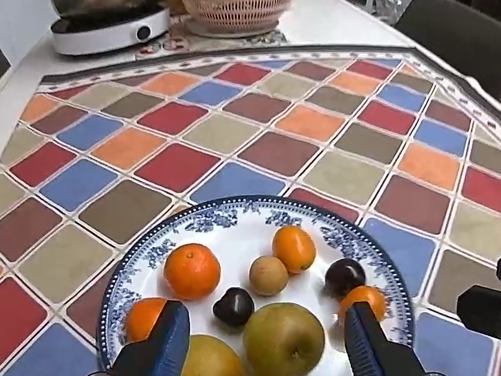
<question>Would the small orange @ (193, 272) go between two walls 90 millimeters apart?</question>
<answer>yes</answer>
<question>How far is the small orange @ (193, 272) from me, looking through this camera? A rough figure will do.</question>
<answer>approximately 253 millimeters</answer>
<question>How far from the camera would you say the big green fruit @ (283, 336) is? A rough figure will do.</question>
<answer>approximately 204 millimeters</answer>
